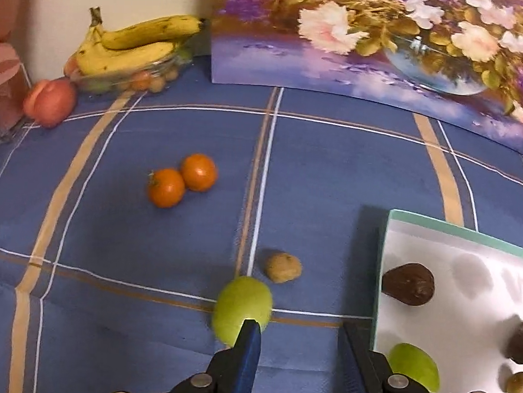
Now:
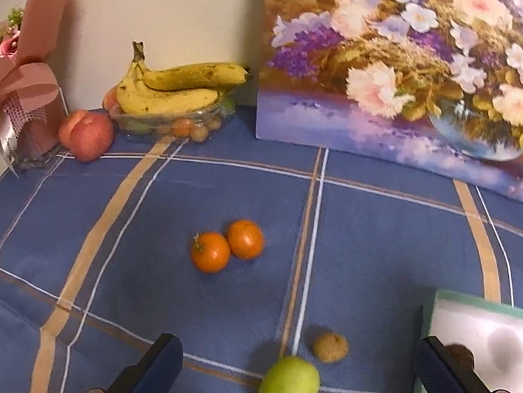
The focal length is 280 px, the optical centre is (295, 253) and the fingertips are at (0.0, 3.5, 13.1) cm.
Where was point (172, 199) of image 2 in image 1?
[132, 147]
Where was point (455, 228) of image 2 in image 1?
[414, 156]
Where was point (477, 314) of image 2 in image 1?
[437, 238]
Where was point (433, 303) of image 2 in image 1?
[386, 224]
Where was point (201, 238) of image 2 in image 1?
[156, 175]
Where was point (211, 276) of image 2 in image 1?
[167, 211]
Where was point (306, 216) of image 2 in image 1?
[259, 147]
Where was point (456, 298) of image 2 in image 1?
[414, 219]
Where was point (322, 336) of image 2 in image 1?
[274, 257]
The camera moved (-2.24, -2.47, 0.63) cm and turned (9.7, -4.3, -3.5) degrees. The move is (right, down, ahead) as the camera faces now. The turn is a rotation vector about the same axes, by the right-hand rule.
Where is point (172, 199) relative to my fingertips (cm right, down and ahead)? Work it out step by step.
In image 1: (132, 147)
Lens distortion: too large to triangulate
Depth by eye ≈ 28.6 cm
Right of the camera ≈ -13.7 cm
Down from the camera ≈ -5.9 cm
Offset = (right, down, depth) - fingertips = (-13.7, -5.9, 28.6) - (0.0, 3.5, 13.1) = (-13.7, -9.4, 15.5) cm
Between the fingers? no
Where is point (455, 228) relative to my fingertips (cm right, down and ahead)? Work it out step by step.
In image 1: (414, 156)
Lens distortion: too large to triangulate
Depth by eye ≈ 29.3 cm
Right of the camera ≈ 19.0 cm
Down from the camera ≈ -2.9 cm
Offset = (right, down, depth) - fingertips = (19.0, -2.9, 29.3) - (0.0, 3.5, 13.1) = (19.0, -6.4, 16.2) cm
Between the fingers? no
